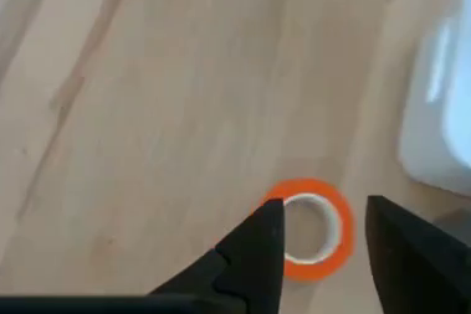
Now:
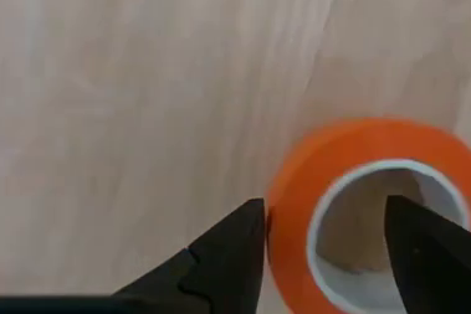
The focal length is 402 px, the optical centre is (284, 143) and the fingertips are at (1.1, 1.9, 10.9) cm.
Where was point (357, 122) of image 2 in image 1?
[298, 178]
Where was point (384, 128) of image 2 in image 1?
[309, 181]
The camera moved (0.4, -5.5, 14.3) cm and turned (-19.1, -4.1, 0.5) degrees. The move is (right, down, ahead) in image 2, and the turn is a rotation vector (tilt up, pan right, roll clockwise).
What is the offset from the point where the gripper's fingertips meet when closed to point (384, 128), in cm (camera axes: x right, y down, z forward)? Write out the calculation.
Match in image 1: (309, 181)
Lens distortion: small
With the camera's turn undone = (309, 181) rotated by (19.1, 4.1, -0.5) degrees = (339, 44)
Parallax in y = 44 − 128 = -84 px
Pixels from centre = 44 − 143 = -99 px
Depth = (focal length × move down − pixels from centre × move ahead) ÷ parallax = (402 × (-5.5) − (-99) × 14.3) ÷ (-84) = (-2211 − (-1415.7)) ÷ (-84) = -795.3 ÷ (-84) = 9.5 cm
Right of the camera = (x − centre x) × depth ÷ focal length = (384 − 284) × 9.5 ÷ 402 = 2.4 cm
Down from the camera = (y − centre y) × depth ÷ focal length = (128 − 143) × 9.5 ÷ 402 = -0.4 cm
From the fingertips = (right, down, depth) − fingertips = (2.4, -0.4, 9.5) − (1.1, 1.9, 10.9) = (1.3, -2.3, -1.4) cm
Between the fingers? no
